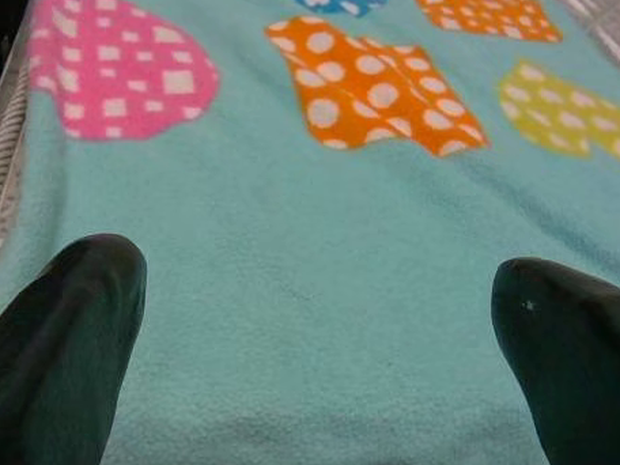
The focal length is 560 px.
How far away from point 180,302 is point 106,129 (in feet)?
0.38

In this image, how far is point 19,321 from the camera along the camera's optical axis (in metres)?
0.07

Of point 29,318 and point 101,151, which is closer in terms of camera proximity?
point 29,318

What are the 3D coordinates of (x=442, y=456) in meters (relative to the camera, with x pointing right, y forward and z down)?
(0.052, 0.221, 0.089)

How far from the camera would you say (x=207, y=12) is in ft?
1.25

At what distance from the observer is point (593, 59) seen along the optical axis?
49.9 centimetres

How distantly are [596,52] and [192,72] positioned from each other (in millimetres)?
380

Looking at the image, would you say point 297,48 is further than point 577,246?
Yes

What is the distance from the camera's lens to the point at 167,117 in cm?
29.9

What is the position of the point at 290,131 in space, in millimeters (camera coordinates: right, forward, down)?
(-11, 318, -58)

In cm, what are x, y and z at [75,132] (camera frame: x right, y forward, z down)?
(-12.0, 27.8, -5.1)

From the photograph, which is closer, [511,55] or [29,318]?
[29,318]

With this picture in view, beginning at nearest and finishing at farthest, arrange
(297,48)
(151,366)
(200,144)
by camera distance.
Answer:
(151,366)
(200,144)
(297,48)

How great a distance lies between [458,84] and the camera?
16.00 inches

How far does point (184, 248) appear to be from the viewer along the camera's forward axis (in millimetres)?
243

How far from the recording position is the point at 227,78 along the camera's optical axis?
13.20 inches

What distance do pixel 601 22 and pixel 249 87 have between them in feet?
1.45

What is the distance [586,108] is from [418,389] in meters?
0.31

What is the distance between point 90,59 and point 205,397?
218 millimetres

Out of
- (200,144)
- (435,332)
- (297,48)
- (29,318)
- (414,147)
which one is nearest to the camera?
(29,318)

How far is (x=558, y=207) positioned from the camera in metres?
0.33

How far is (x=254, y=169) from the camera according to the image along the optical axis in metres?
0.29

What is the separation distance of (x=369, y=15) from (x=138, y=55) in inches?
8.02
